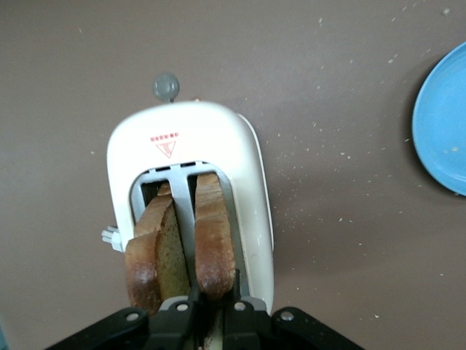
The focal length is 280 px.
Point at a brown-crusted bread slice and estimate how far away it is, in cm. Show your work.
Position in the image: (212, 235)
Endpoints: (195, 236), (230, 236)
Apparent size = 230 - 195 = 35 px
Physical size ~ 1.9 cm
Distance = focal length * physical size / apparent size = 280 * 1.9 / 35 = 15.2 cm
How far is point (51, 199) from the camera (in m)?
0.422
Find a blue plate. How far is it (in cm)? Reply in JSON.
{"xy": [439, 118], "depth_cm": 35.1}
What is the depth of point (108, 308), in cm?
44.0
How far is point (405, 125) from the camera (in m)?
0.363
